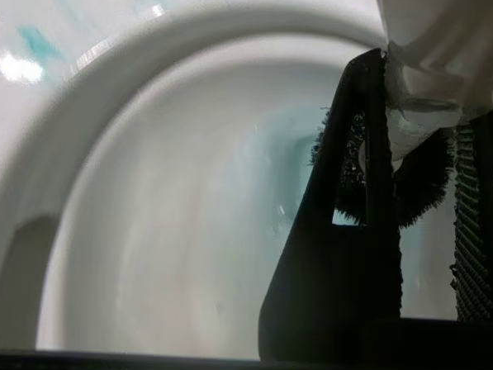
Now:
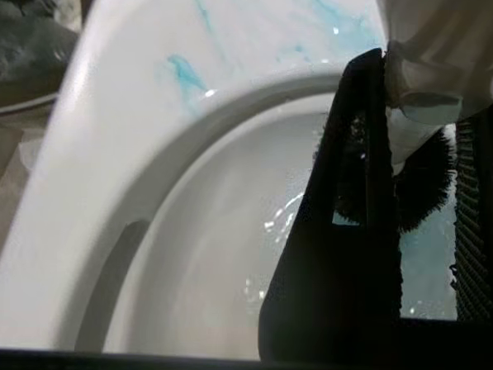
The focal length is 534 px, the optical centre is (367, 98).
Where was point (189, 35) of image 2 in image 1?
[35, 0]
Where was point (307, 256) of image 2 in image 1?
on the gripper
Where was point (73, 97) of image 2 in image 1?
out of view
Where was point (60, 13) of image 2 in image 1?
out of view
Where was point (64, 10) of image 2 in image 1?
out of view
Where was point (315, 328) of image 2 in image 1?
on the gripper
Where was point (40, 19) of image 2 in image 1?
out of view
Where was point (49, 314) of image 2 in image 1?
out of view
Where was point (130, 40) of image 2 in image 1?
out of view
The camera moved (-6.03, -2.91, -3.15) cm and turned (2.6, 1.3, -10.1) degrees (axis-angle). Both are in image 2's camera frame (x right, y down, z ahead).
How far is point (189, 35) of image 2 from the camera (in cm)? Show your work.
In image 1: (35, 0)
Lens distortion: small
With the camera's turn undone = (35, 0) rotated by (-2.6, -1.3, 10.1) degrees = (42, -34)
Parallax in x = 42 - 189 = -147 px
Pixels from centre = 42 - 367 = -325 px
Depth = (focal length · move right - pixels from centre · move ahead) / parallax = (534 · (-6.03) - (-325) · (-3.15)) / (-147) = (-3220.02 - 1023.75) / (-147) = -4243.77 / (-147) = 28.9 cm
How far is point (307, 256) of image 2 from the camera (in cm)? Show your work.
In image 1: it moves with the camera, so can't triangulate
Depth by eye ≈ 8.1 cm
